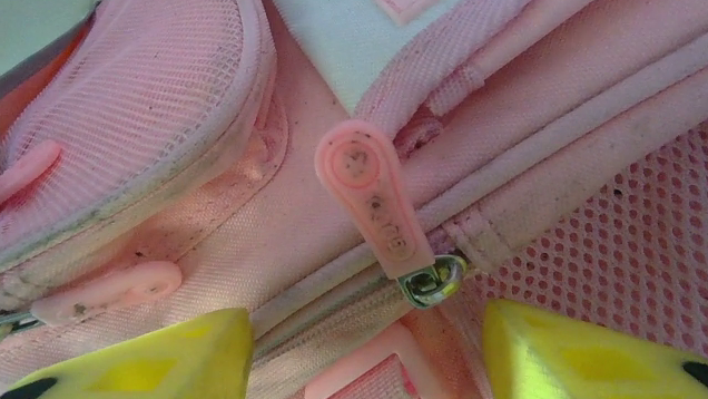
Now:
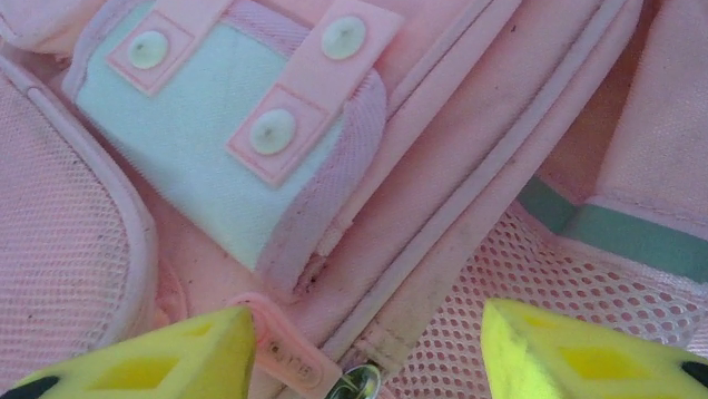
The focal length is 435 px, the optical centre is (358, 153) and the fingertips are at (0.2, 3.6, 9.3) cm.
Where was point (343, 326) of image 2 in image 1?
[436, 202]
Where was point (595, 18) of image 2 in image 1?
out of view
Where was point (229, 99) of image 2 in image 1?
out of view
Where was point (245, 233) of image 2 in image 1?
[355, 72]
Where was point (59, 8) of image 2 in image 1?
out of view
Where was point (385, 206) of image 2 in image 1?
[537, 71]
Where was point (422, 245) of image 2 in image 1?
[571, 129]
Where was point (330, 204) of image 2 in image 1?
[457, 46]
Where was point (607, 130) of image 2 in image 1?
out of view
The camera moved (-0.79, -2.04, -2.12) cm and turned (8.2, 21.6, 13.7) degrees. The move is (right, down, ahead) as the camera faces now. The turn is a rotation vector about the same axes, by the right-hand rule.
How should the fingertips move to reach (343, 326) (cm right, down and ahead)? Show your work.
In image 1: (436, 202)
Lens distortion: small
Corrected for the turn = (436, 202) rotated by (-8.2, -21.6, -13.7) degrees = (289, 266)
Parallax in y = 266 - 326 = -60 px
Pixels from centre = 266 - 153 = 113 px
Depth = (focal length * move down - pixels from centre * move ahead) / parallax = (435 * (-2.04) - 113 * (-2.12)) / (-60) = (-887.4 - (-239.56)) / (-60) = -647.84 / (-60) = 10.8 cm
Right of the camera = (x - centre x) * depth / focal length = (343 - 358) * 10.8 / 435 = -0.4 cm
Down from the camera = (y - centre y) * depth / focal length = (326 - 153) * 10.8 / 435 = 4.3 cm
From the fingertips = (right, down, depth) - fingertips = (-0.4, 4.3, 10.8) - (0.2, 3.6, 9.3) = (-0.6, 0.7, 1.5) cm
Would closing now pinch that exact spot? maybe
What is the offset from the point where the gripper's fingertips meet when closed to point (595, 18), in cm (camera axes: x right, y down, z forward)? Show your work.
In image 1: out of view, so can't triangulate
Depth by eye: about 11.5 cm
Right of the camera = (x - centre x) * depth / focal length = (595 - 358) * 11.5 / 435 = 6.3 cm
Down from the camera = (y - centre y) * depth / focal length = (18 - 153) * 11.5 / 435 = -3.6 cm
From the fingertips = (right, down, depth) - fingertips = (6.3, -3.6, 11.5) - (0.2, 3.6, 9.3) = (6.1, -7.2, 2.2) cm
Would closing now pinch that exact spot? no
